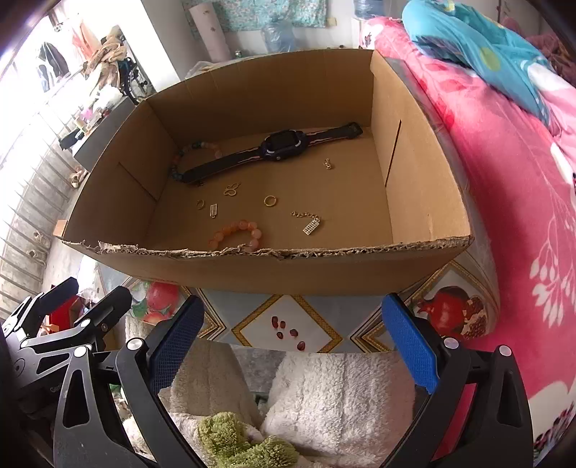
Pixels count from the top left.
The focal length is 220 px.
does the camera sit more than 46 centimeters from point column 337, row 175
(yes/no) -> No
